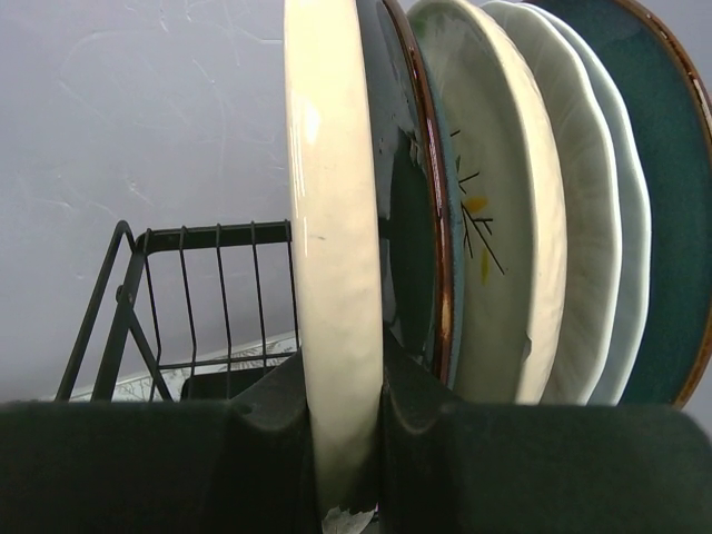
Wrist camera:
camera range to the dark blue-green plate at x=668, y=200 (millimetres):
125
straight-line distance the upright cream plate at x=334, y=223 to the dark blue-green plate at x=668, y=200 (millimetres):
106
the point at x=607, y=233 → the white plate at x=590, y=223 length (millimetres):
5
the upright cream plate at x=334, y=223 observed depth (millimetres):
77
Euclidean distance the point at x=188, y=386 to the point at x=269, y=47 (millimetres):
315
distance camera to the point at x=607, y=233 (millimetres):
118
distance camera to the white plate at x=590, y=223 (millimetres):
119
